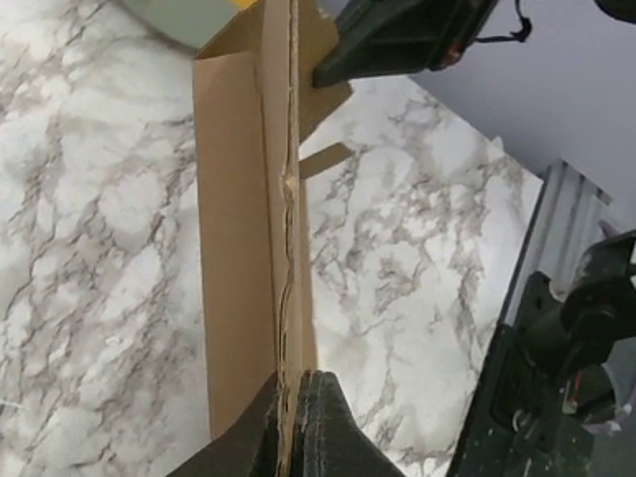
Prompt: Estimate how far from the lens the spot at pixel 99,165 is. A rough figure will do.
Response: 526 millimeters

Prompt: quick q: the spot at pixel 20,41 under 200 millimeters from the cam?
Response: no

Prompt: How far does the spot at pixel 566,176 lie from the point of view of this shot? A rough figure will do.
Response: 822 millimeters

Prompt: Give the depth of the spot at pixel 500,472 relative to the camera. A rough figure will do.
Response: 531 millimeters

